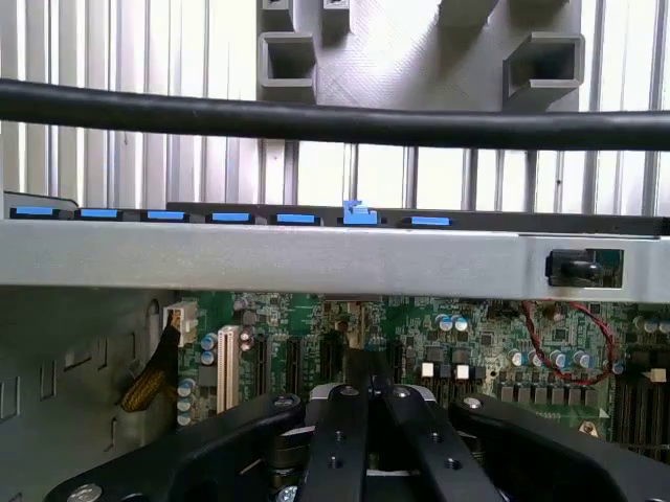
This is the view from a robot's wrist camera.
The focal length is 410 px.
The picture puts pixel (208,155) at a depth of 27 cm.
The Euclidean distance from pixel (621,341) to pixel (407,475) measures 24 cm.
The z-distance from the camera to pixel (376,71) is 26 cm.
